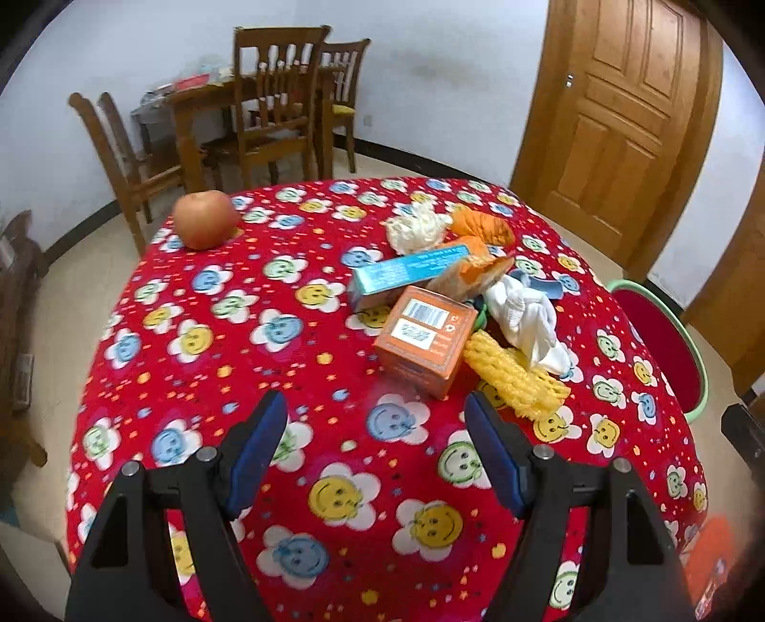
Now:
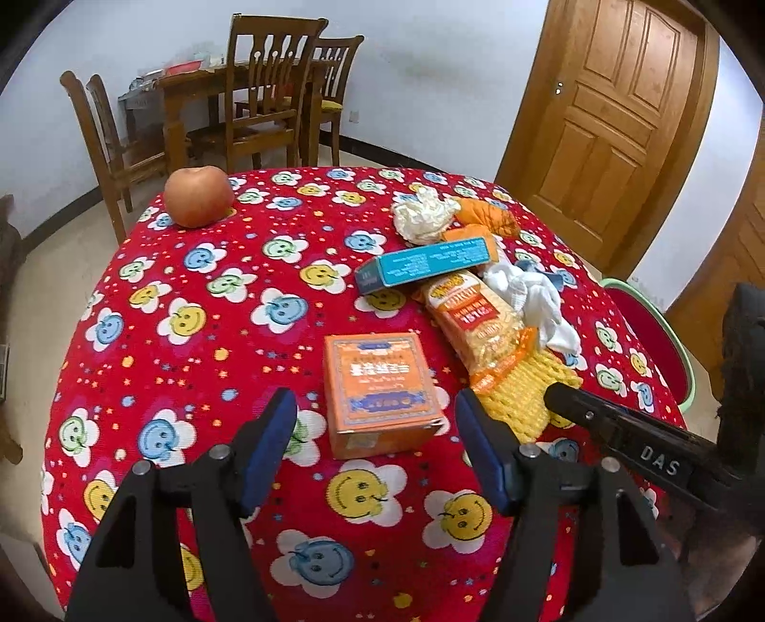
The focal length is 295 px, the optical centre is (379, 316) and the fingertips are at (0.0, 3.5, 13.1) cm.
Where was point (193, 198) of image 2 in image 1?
[199, 222]
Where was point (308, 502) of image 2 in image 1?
[292, 503]
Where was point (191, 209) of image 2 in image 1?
[198, 232]
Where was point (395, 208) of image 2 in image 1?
[389, 224]
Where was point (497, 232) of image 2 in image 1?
[491, 242]
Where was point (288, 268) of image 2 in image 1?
[286, 288]
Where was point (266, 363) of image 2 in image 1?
[263, 379]
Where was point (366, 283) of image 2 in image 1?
[354, 299]
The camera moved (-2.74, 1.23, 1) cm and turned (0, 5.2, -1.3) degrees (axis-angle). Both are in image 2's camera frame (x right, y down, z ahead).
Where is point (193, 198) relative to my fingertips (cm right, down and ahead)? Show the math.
Match in image 1: (199, 222)
Lens distortion: too large to triangulate
Depth by eye ≈ 22.4 cm
Right of the camera ≈ -17.8 cm
Down from the camera ≈ -11.3 cm
Offset = (right, down, depth) - fingertips = (-17.8, -11.3, 22.4) - (0.0, 3.5, 13.1) = (-17.8, -14.8, 9.3) cm
Is that point where the fingertips would close? no
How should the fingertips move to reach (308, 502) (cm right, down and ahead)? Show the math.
Match in image 1: (292, 503)
Lens distortion: too large to triangulate
Depth by eye ≈ 11.7 cm
Right of the camera ≈ -3.4 cm
Down from the camera ≈ 8.8 cm
Offset = (right, down, depth) - fingertips = (-3.4, 8.8, 11.7) - (0.0, 3.5, 13.1) = (-3.4, 5.3, -1.4) cm
Is that point where the fingertips would close? no
